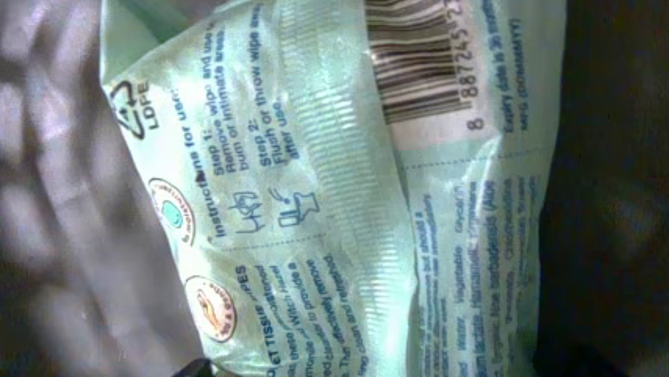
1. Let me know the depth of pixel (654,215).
8.2 centimeters.
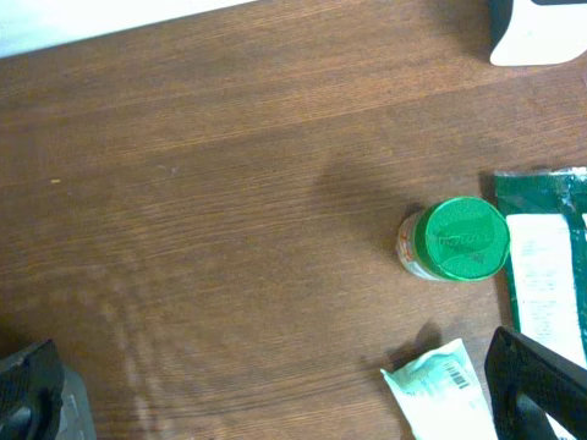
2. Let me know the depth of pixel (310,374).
38.1 centimeters.
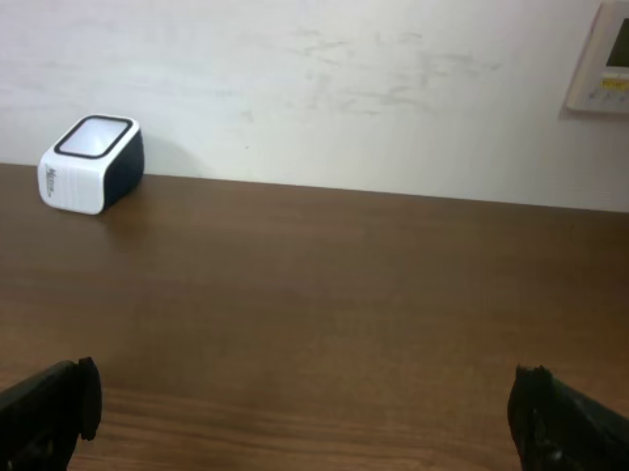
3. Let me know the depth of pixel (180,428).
26.9 centimeters.
